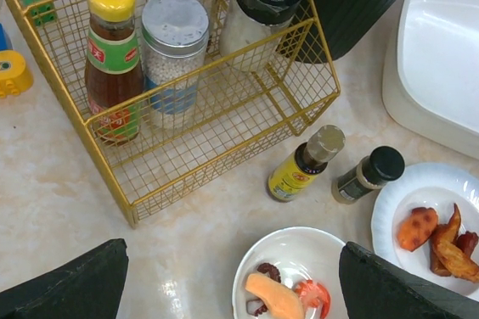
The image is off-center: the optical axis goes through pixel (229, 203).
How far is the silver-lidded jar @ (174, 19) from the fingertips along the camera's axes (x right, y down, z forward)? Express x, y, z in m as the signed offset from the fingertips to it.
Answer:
[-0.045, -0.171, 0.150]
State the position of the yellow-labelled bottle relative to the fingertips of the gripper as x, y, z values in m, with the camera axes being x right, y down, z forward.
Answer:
[0.076, -0.059, 0.224]
